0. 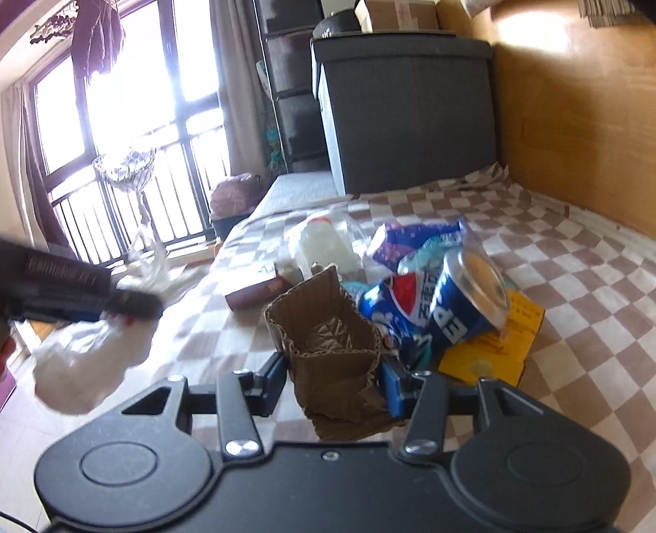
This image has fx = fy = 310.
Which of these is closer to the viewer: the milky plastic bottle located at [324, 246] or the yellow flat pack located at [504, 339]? yellow flat pack
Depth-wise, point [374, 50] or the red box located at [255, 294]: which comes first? red box located at [255, 294]
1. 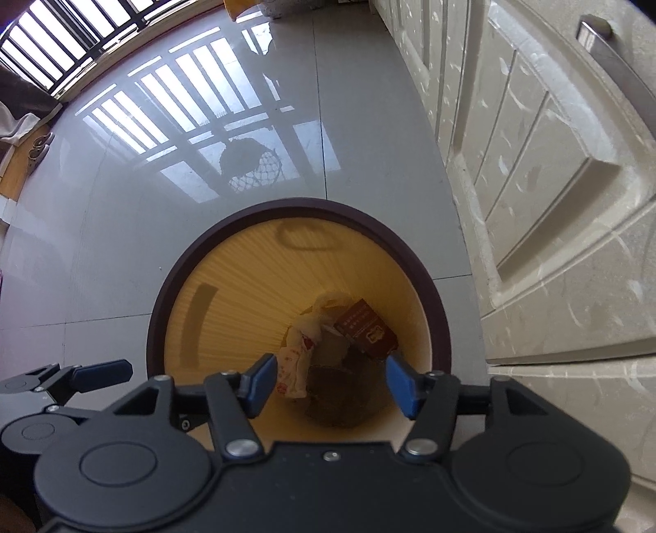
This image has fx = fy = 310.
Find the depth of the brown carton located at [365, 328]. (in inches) 16.5
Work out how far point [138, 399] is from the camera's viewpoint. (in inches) 2.9
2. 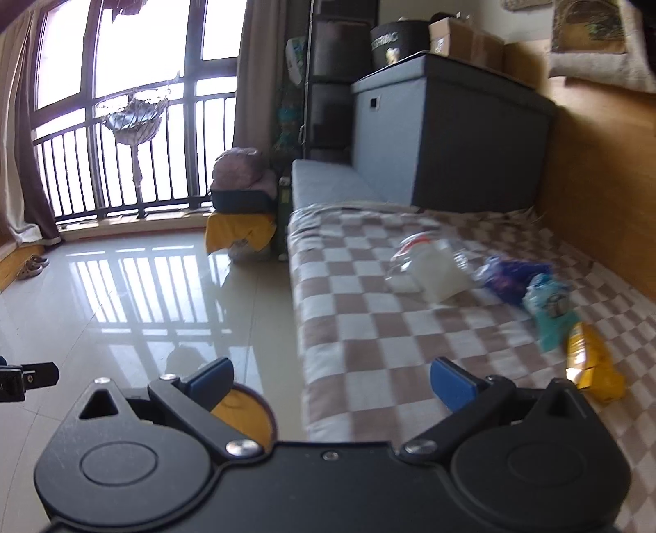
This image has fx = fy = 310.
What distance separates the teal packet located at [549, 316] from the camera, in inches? 11.7
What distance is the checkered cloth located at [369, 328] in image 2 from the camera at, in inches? 12.2
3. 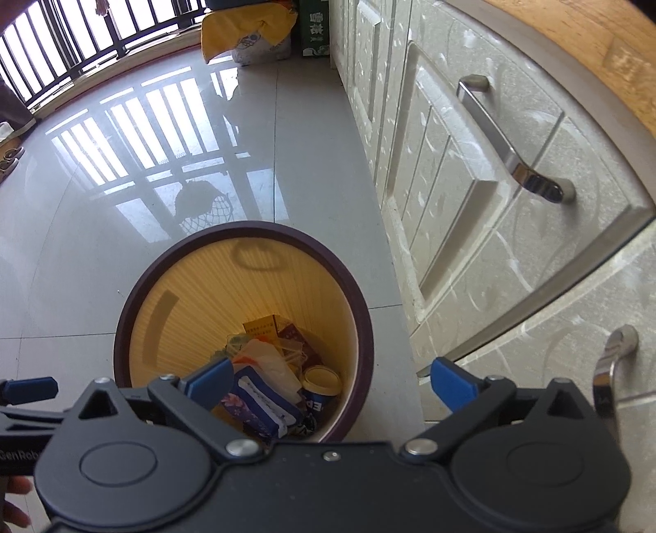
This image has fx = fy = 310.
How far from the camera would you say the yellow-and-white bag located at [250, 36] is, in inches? 30.8
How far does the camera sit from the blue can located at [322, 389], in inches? 15.5
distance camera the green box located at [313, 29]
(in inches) 32.9
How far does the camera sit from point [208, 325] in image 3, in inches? 15.2
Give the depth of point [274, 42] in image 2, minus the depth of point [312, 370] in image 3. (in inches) 35.3
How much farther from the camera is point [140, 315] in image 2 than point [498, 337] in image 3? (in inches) 37.4
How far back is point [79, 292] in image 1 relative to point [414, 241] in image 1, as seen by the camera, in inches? 5.8
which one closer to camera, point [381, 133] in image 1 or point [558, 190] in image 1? point [558, 190] in image 1
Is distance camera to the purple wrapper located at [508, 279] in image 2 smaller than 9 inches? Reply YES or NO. NO
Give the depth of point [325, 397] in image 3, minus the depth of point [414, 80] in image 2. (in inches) -5.4
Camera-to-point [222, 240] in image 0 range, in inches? 58.9
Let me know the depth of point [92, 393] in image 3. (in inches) 2.6
